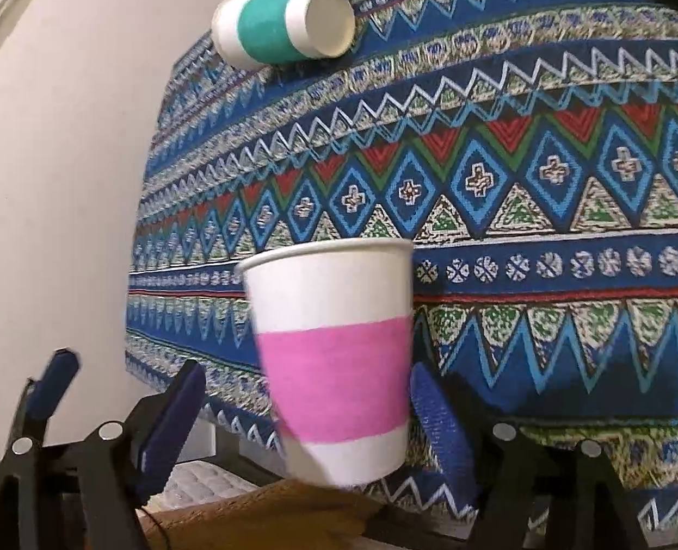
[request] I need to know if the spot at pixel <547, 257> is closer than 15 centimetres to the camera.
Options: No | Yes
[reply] Yes
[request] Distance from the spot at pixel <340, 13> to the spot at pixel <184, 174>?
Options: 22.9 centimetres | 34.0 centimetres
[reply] 22.9 centimetres
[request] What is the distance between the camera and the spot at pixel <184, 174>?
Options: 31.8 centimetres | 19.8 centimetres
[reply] 31.8 centimetres
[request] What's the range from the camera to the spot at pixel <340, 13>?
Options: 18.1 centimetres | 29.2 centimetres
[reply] 18.1 centimetres
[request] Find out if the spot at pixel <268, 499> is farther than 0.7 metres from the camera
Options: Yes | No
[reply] No
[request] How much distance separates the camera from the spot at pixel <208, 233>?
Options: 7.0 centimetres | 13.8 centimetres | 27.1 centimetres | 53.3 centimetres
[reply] 27.1 centimetres
